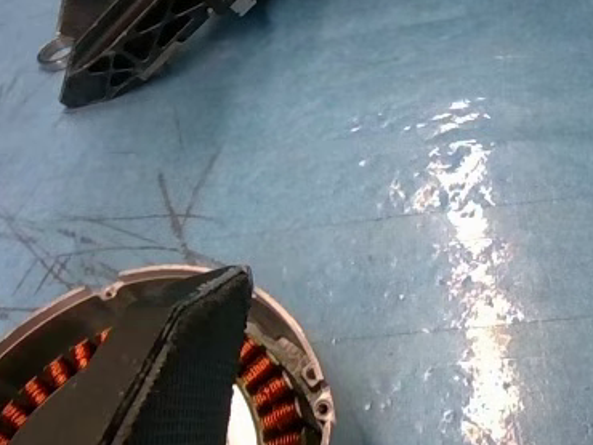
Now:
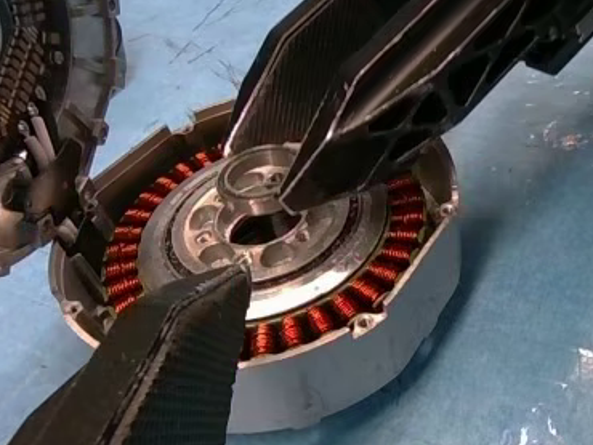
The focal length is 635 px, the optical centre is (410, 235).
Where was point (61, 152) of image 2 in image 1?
out of view
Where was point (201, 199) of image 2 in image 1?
out of view
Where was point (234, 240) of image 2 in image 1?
out of view
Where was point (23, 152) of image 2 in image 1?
out of view
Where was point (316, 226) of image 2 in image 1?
out of view
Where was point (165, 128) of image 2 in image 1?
out of view
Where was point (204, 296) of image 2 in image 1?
on the gripper
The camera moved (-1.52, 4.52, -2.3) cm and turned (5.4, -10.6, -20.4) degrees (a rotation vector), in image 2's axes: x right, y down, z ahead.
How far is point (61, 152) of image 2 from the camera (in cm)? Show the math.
In image 1: out of view, so can't triangulate
Depth: about 14.0 cm
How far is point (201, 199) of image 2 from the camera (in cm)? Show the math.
In image 1: out of view, so can't triangulate
Depth: about 15.5 cm
